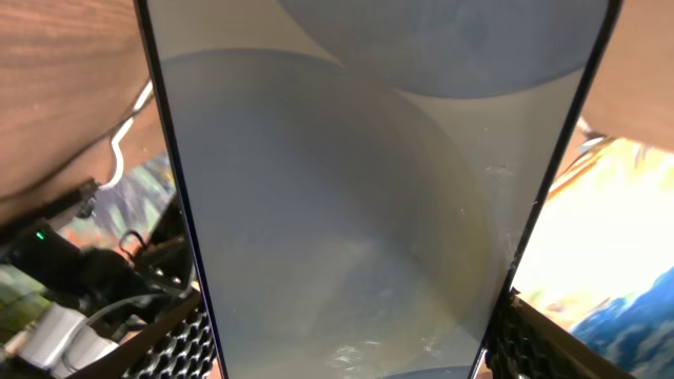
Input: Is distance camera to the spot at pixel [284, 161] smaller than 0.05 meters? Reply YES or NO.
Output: NO.
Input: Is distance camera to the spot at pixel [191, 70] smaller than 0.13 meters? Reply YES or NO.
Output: YES.
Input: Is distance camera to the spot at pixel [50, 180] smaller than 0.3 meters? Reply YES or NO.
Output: NO.
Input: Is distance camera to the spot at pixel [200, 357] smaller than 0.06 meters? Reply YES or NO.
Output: NO.
